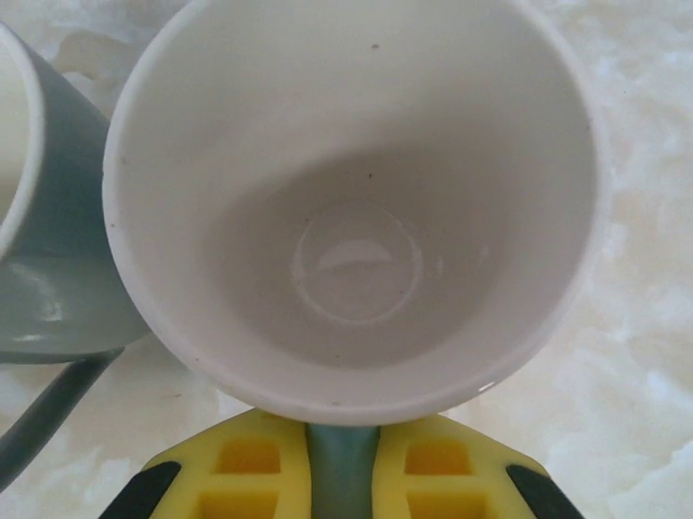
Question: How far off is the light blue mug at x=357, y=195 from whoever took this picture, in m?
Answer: 0.145 m

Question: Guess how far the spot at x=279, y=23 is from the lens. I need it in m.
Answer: 0.083 m

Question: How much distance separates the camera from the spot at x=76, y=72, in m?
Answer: 0.209 m

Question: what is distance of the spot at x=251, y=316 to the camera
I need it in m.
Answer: 0.098 m

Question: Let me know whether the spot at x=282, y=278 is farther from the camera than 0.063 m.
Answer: yep

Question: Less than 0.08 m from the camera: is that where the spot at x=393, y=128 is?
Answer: nope

